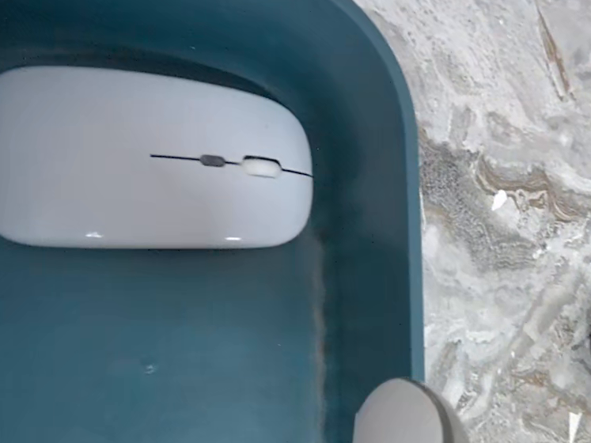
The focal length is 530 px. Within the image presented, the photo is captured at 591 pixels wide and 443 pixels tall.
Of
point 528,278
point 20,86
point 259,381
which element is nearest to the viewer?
point 20,86

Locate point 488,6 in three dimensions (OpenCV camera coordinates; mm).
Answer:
(107, -111, 283)

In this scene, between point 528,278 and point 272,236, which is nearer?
point 272,236

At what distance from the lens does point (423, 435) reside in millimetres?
80

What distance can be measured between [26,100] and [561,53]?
0.877 feet

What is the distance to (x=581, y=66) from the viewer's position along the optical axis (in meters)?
0.301

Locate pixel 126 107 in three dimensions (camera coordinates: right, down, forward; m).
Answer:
(-0.053, -0.034, 0.197)

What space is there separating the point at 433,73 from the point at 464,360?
0.454 feet

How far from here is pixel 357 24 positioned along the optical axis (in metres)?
0.182

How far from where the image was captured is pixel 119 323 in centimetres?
21.2

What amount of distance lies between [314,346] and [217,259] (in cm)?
5.3

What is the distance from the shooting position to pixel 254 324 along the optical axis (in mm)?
226

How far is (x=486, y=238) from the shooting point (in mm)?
269

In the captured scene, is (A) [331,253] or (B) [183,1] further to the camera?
(A) [331,253]

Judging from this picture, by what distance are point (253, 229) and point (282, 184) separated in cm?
2.0

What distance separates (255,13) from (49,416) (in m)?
0.147

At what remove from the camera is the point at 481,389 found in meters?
0.258

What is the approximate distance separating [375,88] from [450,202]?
0.094 metres

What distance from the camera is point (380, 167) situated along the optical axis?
0.646 feet

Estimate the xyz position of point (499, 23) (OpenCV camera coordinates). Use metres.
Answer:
(0.114, -0.103, 0.284)

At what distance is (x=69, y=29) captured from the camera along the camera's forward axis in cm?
20.8

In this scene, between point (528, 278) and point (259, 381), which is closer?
point (259, 381)

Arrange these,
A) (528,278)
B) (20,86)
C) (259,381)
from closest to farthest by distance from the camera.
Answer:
(20,86), (259,381), (528,278)
